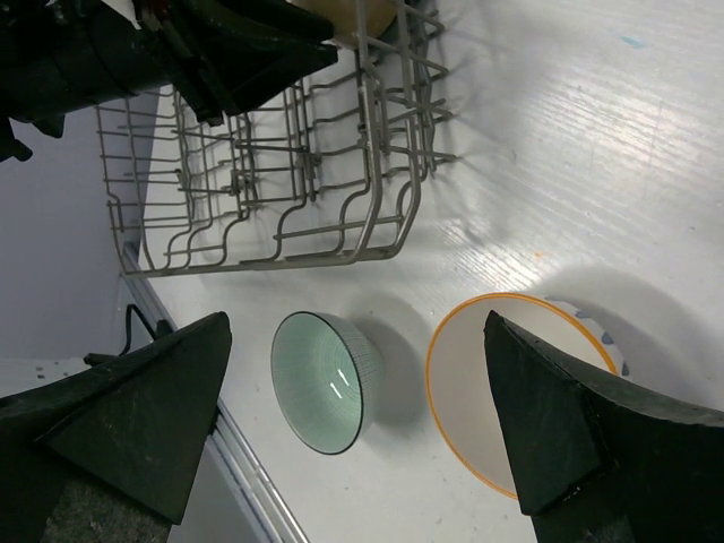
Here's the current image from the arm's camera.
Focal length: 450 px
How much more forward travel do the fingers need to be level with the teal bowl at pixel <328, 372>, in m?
Roughly 0.099 m ahead of the tips.

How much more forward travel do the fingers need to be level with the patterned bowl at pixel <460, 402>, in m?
Roughly 0.035 m ahead of the tips.

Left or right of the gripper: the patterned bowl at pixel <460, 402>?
Right.

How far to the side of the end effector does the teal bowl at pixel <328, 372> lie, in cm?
Something like 3.2 cm to the left.

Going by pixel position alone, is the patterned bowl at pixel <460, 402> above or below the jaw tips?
In the photo, the patterned bowl at pixel <460, 402> is below the jaw tips.

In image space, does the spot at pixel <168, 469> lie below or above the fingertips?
The spot at pixel <168, 469> appears below the fingertips in the shot.

